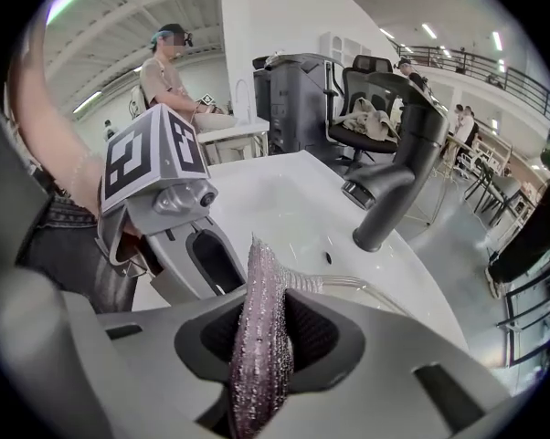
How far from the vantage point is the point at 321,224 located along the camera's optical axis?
0.218m

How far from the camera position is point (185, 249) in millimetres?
90

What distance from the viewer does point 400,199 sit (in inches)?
4.39

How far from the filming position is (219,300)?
0.240ft

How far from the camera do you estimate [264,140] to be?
2.950 feet

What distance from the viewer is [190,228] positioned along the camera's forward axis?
104 millimetres

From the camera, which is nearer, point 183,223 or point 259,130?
point 183,223

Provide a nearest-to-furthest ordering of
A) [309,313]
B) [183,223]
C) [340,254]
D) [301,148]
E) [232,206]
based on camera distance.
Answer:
[309,313] < [183,223] < [340,254] < [232,206] < [301,148]

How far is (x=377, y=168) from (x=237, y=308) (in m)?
0.127

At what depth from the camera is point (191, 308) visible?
61mm

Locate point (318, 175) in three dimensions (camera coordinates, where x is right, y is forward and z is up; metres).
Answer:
(0.103, 0.311, 0.104)

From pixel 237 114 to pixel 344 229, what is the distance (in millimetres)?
1530

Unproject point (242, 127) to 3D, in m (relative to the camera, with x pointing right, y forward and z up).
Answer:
(-0.224, 0.832, 0.638)

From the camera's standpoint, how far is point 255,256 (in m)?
0.104

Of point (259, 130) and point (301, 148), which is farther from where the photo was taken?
point (301, 148)

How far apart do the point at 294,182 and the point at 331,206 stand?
0.103 metres

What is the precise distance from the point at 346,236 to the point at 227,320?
19.1 centimetres

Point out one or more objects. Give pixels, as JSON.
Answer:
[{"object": "glittering mesh cloth", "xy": [259, 348]}]
